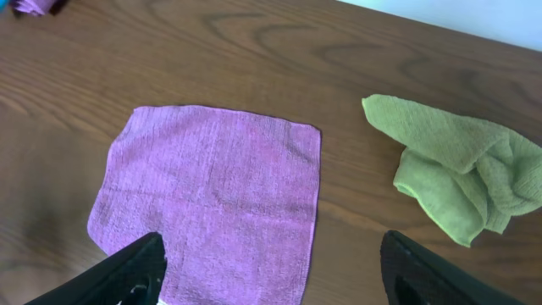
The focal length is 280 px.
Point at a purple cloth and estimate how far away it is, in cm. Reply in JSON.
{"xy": [212, 181], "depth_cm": 39.2}
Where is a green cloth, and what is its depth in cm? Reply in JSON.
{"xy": [469, 170], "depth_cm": 35.8}
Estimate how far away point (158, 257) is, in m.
0.091
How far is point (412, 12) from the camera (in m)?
0.444
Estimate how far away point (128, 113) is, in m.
0.425
